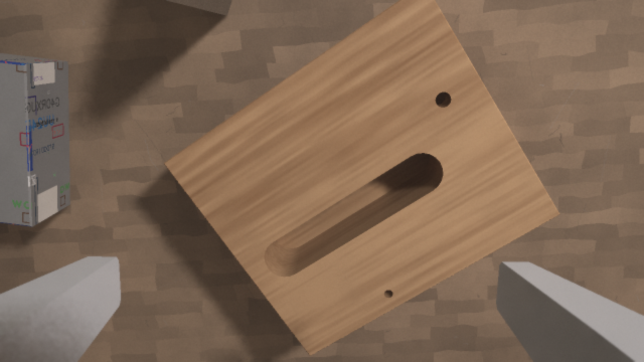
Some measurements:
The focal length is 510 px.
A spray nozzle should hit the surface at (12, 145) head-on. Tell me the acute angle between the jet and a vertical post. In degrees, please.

0 degrees

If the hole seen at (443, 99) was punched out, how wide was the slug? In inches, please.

0.3in

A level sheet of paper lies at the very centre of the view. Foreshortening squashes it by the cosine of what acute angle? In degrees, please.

15 degrees

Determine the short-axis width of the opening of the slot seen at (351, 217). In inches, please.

0.7in

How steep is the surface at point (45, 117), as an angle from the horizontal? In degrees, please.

90 degrees

